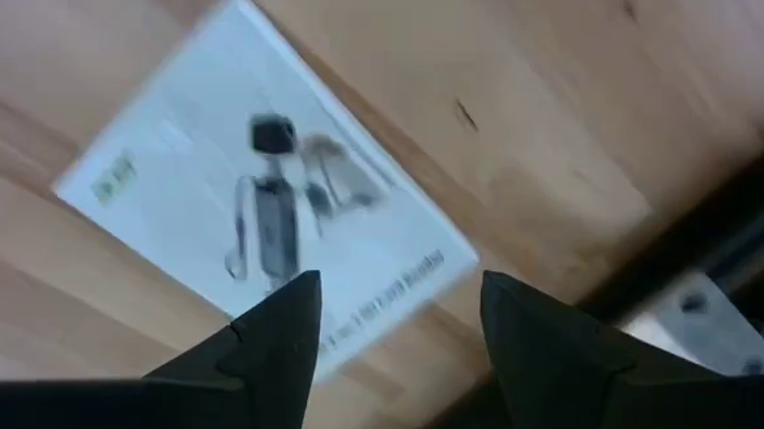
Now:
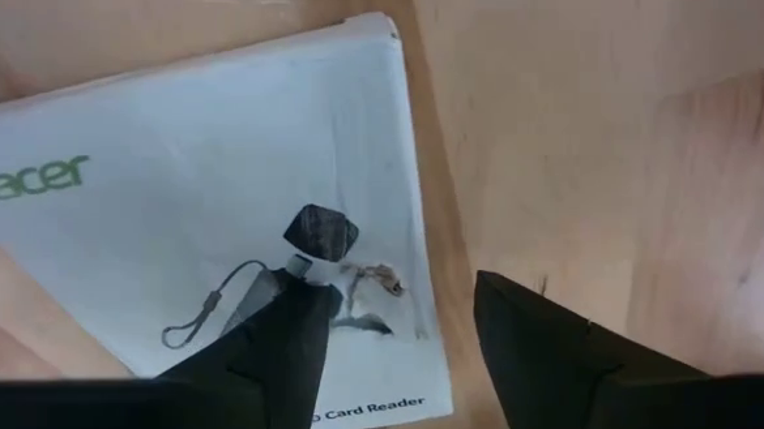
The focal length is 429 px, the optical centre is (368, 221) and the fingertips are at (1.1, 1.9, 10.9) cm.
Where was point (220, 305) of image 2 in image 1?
[247, 228]
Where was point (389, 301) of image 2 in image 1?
[351, 168]
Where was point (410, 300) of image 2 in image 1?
[359, 156]
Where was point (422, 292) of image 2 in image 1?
[363, 143]
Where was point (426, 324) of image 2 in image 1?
[387, 169]
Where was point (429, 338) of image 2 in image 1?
[398, 183]
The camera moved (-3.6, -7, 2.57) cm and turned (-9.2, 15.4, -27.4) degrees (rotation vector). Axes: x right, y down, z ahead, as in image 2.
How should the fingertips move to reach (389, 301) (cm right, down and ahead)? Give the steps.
Match in image 1: (351, 168)
Lens distortion: small
Without the rotation = (351, 168) rotated by (9.2, -15.4, 27.4) degrees = (279, 64)
Shift in y = 64 - 301 = -237 px
Pixels from centre = 64 - 221 = -157 px
Depth = (focal length * move down - pixels from centre * move ahead) / shift = (429 * (-7) - (-157) * 2.57) / (-237) = (-3003 - (-403.49)) / (-237) = -2599.51 / (-237) = 11.0 cm
Right of the camera = (x - centre x) * depth / focal length = (389 - 368) * 11.0 / 429 = 0.5 cm
Down from the camera = (y - centre y) * depth / focal length = (301 - 221) * 11.0 / 429 = 2.1 cm
Offset = (right, down, depth) - fingertips = (0.5, 2.1, 11.0) - (1.1, 1.9, 10.9) = (-0.6, 0.2, 0.1) cm
Between the fingers? yes
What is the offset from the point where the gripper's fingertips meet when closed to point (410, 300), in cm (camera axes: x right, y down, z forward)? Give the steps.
Match in image 1: (359, 156)
Lens distortion: small
Without the rotation = (359, 156) rotated by (9.2, -15.4, 27.4) degrees = (293, 57)
Shift in y = 57 - 300 = -243 px
Pixels from centre = 57 - 221 = -164 px
Depth = (focal length * move down - pixels from centre * move ahead) / shift = (429 * (-7) - (-164) * 2.57) / (-243) = (-3003 - (-421.48)) / (-243) = -2581.52 / (-243) = 10.6 cm
Right of the camera = (x - centre x) * depth / focal length = (410 - 368) * 10.6 / 429 = 1.0 cm
Down from the camera = (y - centre y) * depth / focal length = (300 - 221) * 10.6 / 429 = 2.0 cm
Offset = (right, down, depth) - fingertips = (1.0, 2.0, 10.6) - (1.1, 1.9, 10.9) = (-0.1, 0.1, -0.3) cm
Between the fingers? yes
